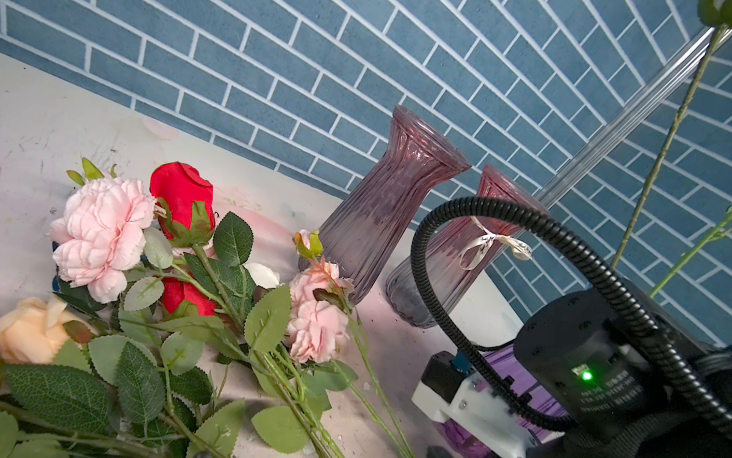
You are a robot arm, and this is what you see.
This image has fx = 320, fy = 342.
nearer of the black motor housing located at column 605, row 384 and the surface at column 256, row 437 = The black motor housing located at column 605, row 384
the surface at column 548, row 288 distance from viewpoint = 33 inches
greater camera distance (the surface at column 532, row 85, the surface at column 547, row 327) = The surface at column 532, row 85
